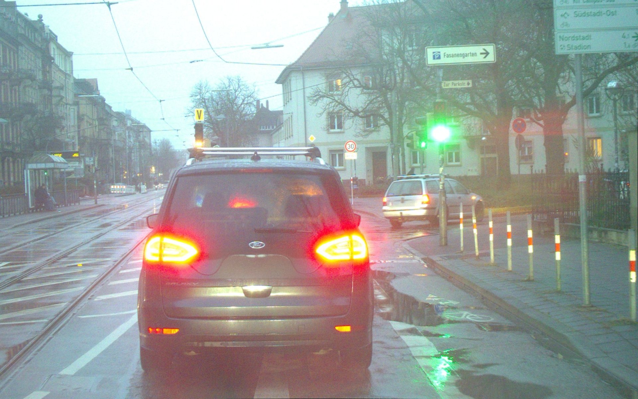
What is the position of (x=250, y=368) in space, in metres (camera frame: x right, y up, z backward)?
(-0.47, -1.21, -8.01)

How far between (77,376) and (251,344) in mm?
1535

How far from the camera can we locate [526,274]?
16466 mm

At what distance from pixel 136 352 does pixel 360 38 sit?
55.6ft

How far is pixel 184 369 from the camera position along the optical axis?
316 inches

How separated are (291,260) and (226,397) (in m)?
1.06

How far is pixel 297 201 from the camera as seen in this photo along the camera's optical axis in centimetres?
820

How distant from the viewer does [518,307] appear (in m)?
13.5

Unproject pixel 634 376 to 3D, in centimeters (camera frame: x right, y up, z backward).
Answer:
(252, -143, -904)

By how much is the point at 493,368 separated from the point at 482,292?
6056 mm

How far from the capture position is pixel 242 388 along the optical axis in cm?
810

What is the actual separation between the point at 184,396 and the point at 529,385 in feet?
8.77

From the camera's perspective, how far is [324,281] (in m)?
8.08

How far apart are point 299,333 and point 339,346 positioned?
298mm

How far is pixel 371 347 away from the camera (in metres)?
8.17

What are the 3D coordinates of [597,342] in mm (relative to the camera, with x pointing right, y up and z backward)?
(2582, -1341, -10475)

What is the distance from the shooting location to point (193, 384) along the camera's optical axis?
318 inches

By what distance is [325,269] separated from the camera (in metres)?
8.11
